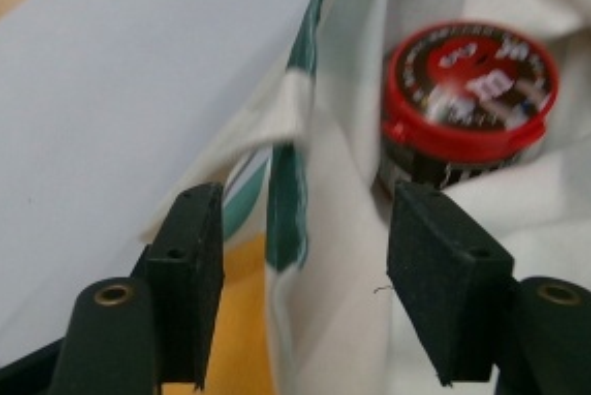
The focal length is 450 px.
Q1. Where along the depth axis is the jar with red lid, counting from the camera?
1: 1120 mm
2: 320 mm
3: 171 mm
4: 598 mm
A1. 3: 171 mm

